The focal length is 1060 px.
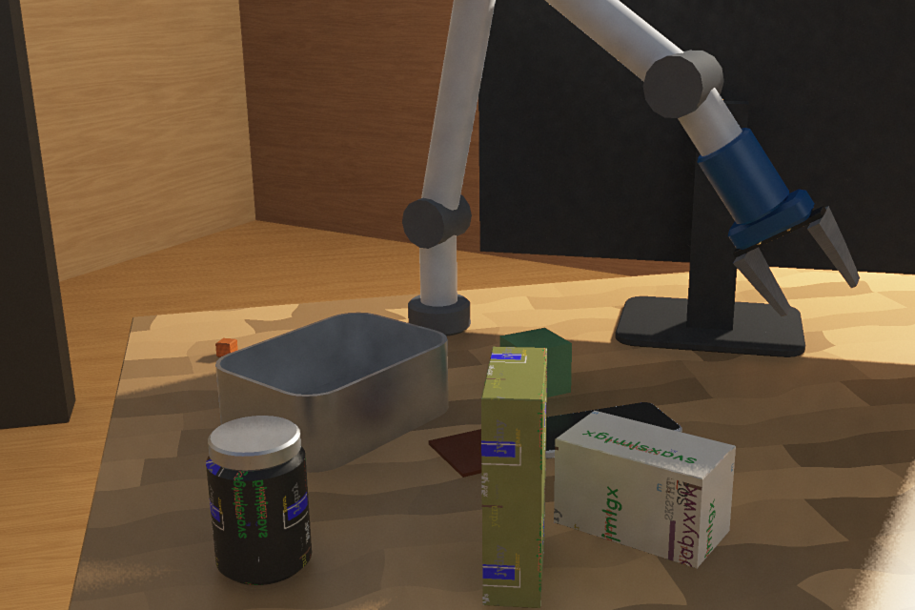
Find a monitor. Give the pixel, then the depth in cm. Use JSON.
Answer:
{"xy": [645, 177], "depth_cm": 126.9}

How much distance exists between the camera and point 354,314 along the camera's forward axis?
1152 millimetres

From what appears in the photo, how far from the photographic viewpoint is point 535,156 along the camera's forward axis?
129.5 cm

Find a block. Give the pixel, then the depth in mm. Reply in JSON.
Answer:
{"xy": [226, 346], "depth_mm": 1233}

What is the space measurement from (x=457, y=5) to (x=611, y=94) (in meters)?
0.216

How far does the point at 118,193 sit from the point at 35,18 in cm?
72.8

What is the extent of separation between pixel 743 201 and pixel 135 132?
11.553 feet

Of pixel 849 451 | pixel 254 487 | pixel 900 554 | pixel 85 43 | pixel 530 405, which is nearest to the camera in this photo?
pixel 530 405

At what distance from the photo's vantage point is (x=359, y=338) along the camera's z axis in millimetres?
1162

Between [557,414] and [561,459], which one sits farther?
[557,414]

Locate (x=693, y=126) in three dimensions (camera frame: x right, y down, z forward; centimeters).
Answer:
(23.0, -17.4, 103.0)

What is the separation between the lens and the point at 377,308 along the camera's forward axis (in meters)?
1.405

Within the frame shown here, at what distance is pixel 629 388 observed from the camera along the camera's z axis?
1135 millimetres

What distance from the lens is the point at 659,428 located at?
2.824 feet

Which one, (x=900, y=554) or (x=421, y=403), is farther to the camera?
(x=421, y=403)

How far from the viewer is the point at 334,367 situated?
1157 mm

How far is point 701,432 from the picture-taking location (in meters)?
1.030

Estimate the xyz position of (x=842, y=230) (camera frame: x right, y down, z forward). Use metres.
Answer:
(0.448, -0.087, 1.232)

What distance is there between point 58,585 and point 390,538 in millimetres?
1424
